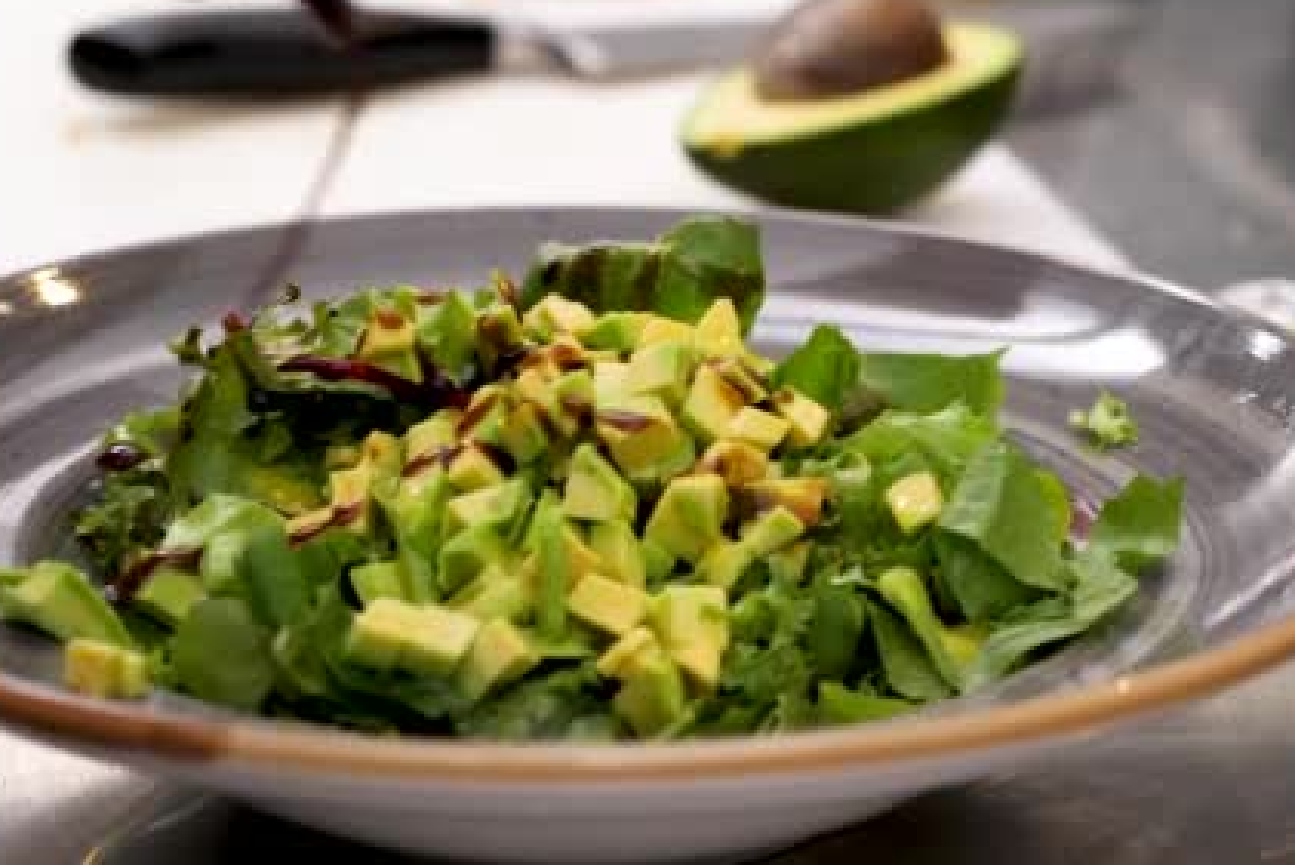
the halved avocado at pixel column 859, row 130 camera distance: 100.8 cm.
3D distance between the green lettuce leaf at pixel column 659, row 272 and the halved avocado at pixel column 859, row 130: 24.3 cm.
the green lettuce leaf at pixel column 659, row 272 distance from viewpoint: 77.4 cm.
